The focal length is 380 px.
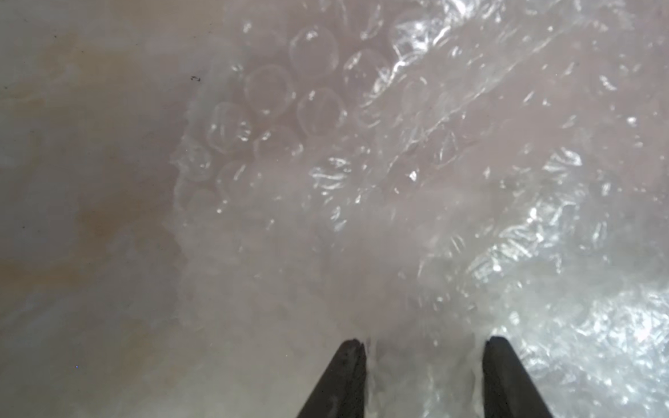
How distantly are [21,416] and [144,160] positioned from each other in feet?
0.264

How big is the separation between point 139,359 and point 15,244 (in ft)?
0.173

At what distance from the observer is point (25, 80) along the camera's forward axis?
15.2 centimetres

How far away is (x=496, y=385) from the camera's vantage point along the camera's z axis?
79 mm

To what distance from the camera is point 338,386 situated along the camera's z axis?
0.083m

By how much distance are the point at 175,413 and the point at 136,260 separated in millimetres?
53

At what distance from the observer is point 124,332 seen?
0.159 metres

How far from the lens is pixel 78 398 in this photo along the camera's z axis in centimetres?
15.6

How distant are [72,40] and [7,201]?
55mm

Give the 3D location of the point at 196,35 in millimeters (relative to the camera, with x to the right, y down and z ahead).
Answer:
(-54, -67, 164)

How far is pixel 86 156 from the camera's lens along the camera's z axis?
15.6 cm

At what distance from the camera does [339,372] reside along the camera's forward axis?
0.087 m

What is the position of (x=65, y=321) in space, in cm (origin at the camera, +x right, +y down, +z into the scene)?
(-8.5, 3.3, 15.5)

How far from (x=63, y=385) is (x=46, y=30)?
11.3 cm

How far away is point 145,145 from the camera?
16.1 centimetres

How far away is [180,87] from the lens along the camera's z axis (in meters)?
0.163

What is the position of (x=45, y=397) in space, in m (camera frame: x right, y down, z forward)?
(-0.088, 0.054, 0.154)

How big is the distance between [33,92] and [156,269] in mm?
70
